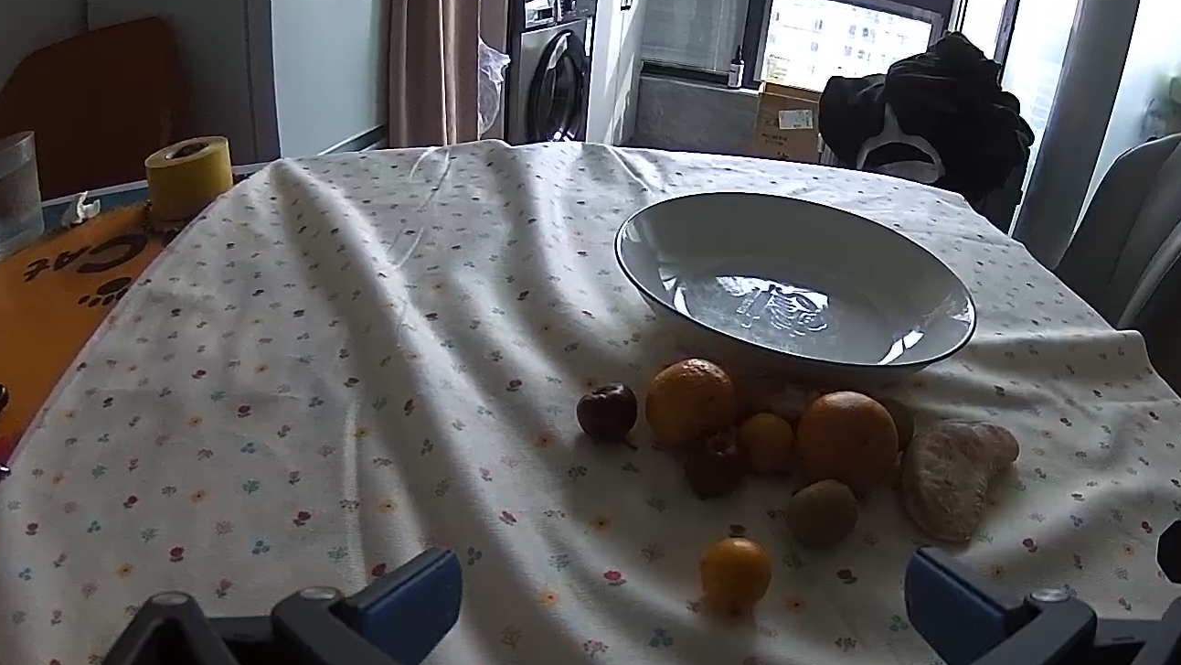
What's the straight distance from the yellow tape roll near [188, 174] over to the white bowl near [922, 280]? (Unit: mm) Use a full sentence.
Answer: The yellow tape roll near [188, 174] and the white bowl near [922, 280] are 565 mm apart.
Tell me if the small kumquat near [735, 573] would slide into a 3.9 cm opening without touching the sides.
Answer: yes
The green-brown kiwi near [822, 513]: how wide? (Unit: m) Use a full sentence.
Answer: Width-wise, the green-brown kiwi near [822, 513] comes in at 0.029 m.
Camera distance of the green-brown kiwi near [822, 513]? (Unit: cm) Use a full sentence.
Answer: The green-brown kiwi near [822, 513] sits 25.2 cm from the camera.
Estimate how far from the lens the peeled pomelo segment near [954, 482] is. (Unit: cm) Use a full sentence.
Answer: The distance between the lens and the peeled pomelo segment near [954, 482] is 27.6 cm.
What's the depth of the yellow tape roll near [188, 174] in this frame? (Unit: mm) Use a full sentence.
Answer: The yellow tape roll near [188, 174] lies at roughly 424 mm from the camera.
